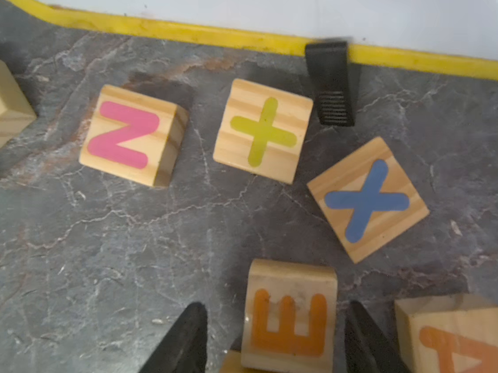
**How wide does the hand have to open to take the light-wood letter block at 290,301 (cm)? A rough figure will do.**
roughly 3 centimeters

